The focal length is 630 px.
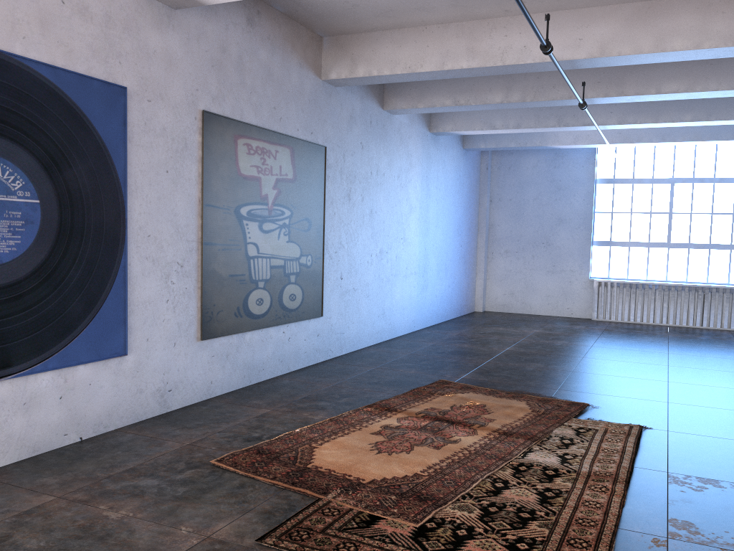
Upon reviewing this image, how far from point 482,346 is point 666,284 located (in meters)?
5.40

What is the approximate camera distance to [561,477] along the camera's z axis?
4255 millimetres

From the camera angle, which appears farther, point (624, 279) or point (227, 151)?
point (624, 279)

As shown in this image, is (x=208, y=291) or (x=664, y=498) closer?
(x=664, y=498)

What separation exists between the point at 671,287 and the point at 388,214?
22.1 feet

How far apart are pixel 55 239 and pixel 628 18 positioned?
5544 mm

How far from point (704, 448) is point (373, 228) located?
550 centimetres

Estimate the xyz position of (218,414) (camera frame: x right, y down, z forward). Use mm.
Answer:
(-1537, 1097, 5576)

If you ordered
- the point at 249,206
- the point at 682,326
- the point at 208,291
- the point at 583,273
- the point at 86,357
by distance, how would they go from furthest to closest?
the point at 583,273 > the point at 682,326 > the point at 249,206 > the point at 208,291 > the point at 86,357

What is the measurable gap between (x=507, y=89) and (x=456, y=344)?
12.4 feet

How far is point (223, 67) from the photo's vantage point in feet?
19.7

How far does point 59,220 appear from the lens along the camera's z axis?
4.48 m

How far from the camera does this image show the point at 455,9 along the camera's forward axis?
259 inches

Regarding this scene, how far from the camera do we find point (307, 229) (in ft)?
24.8

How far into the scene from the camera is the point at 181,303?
18.6ft

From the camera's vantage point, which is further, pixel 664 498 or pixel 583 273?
pixel 583 273

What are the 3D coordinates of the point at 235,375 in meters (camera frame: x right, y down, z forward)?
(-1.61, 0.88, 6.46)

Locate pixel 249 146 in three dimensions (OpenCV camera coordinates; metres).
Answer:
(-1.46, -1.44, 6.43)

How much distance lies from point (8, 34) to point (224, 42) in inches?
88.0

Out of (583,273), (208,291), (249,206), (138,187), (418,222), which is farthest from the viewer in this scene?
(583,273)

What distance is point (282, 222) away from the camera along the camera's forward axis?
23.2 feet

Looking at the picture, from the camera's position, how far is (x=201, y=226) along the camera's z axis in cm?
586

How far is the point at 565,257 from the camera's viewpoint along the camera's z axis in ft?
45.4
